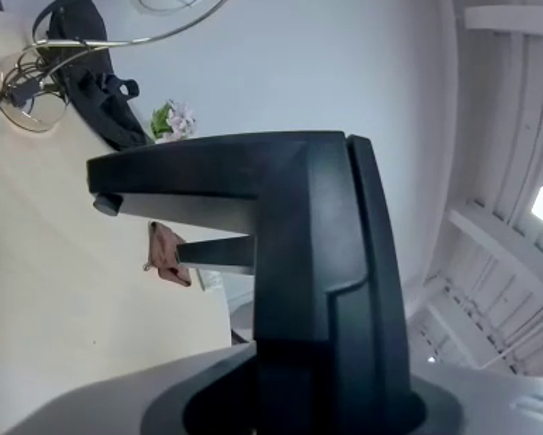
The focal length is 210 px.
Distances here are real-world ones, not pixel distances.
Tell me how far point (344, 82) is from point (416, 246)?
6.291ft

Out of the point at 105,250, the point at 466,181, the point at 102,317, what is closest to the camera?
the point at 102,317

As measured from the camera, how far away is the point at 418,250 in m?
2.133

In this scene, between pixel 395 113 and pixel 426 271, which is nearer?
pixel 395 113

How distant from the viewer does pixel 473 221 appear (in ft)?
4.932

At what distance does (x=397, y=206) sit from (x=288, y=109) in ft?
4.104

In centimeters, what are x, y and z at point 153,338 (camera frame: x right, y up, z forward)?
(-22.9, -22.0, 33.9)

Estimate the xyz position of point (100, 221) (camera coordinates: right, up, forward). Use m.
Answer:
(-0.316, 0.001, 0.344)

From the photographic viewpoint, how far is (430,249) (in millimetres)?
2017

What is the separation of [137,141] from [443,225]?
2481mm

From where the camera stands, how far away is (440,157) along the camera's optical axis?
148.4 cm

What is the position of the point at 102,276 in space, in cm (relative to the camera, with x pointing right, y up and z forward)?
(-28.1, -8.8, 29.7)

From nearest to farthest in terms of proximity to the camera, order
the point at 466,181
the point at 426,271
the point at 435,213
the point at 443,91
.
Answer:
the point at 443,91
the point at 466,181
the point at 435,213
the point at 426,271

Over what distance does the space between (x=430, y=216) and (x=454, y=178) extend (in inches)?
20.42

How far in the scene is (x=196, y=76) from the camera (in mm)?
980

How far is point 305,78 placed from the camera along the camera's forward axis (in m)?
1.075

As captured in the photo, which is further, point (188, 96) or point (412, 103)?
point (412, 103)

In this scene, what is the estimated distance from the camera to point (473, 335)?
185.0cm

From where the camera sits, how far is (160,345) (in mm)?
347

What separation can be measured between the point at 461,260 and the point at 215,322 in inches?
112.65

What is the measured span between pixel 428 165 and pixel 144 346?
2059 mm

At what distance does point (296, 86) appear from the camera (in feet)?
3.586

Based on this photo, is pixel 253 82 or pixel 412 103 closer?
pixel 253 82
